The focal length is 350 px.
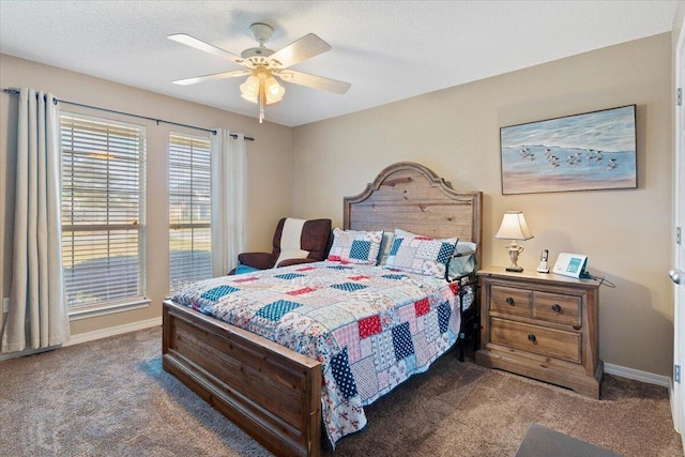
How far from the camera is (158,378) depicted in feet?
8.32

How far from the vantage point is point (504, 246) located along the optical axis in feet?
10.5

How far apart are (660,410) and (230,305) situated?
107 inches

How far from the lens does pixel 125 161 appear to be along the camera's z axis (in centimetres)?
352

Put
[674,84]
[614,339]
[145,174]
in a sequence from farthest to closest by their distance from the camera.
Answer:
[145,174] → [614,339] → [674,84]

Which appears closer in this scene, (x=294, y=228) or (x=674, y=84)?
(x=674, y=84)

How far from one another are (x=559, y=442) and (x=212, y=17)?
111 inches

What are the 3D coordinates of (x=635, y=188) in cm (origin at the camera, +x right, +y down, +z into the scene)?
(214, -29, 255)

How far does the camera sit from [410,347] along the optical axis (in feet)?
7.25

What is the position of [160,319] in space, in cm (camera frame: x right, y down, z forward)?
(-200, 100, 382)

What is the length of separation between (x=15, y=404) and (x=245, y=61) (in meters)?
2.61

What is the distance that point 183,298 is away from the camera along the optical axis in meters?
2.53

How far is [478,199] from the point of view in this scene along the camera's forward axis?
3.26 meters

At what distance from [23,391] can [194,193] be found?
2305 mm

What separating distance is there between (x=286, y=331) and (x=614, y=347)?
255 cm

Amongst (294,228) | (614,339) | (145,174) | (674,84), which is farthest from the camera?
(294,228)

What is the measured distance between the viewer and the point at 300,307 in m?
1.95

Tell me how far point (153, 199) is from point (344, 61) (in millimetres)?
2423

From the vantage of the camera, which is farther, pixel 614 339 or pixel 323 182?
pixel 323 182

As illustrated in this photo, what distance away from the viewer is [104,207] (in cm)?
338

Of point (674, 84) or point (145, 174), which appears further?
point (145, 174)

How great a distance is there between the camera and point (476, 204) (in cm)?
327

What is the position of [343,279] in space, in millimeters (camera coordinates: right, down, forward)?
(4, 405, 2748)
